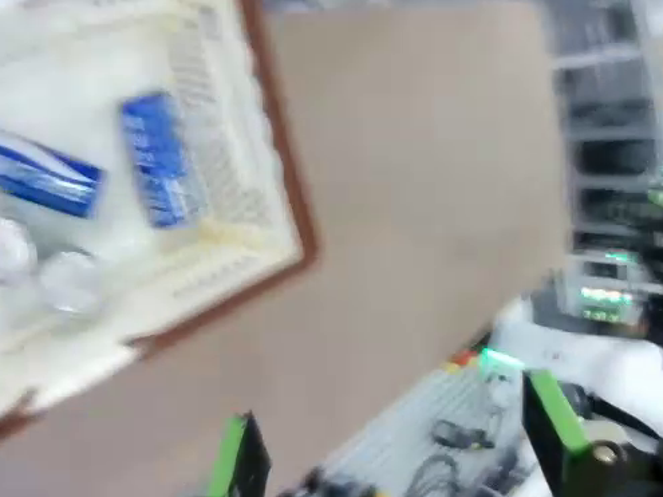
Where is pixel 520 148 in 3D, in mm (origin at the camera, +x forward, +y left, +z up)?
(879, -363, 197)

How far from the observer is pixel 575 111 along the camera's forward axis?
2.73 meters

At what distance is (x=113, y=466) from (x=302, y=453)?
0.868 ft

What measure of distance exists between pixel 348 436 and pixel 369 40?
0.57 meters

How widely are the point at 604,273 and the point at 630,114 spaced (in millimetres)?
1036

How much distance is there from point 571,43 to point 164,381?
10.617ft

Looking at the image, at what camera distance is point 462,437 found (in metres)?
1.02

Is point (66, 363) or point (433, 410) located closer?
point (66, 363)

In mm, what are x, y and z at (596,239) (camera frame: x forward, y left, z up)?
(2680, -1624, 62)

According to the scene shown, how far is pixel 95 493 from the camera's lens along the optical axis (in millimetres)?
459

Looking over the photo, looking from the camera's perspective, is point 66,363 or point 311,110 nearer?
point 66,363

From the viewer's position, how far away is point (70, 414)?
44.3 cm

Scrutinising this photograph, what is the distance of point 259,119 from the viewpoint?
0.34 metres

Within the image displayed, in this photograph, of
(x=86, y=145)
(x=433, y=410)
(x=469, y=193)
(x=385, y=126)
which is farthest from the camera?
(x=433, y=410)

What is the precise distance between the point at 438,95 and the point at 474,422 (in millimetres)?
774

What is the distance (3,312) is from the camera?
1.278 ft

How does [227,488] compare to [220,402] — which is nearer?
[227,488]

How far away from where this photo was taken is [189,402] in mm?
530

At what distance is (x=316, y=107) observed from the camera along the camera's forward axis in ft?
1.97

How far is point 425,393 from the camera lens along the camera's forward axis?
97.0 centimetres

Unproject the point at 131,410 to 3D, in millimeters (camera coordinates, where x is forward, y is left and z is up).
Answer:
(487, 223, -177)

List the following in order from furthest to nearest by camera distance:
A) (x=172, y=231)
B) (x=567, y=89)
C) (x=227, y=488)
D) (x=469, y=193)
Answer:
(x=567, y=89), (x=469, y=193), (x=172, y=231), (x=227, y=488)

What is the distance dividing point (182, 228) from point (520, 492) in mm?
1128
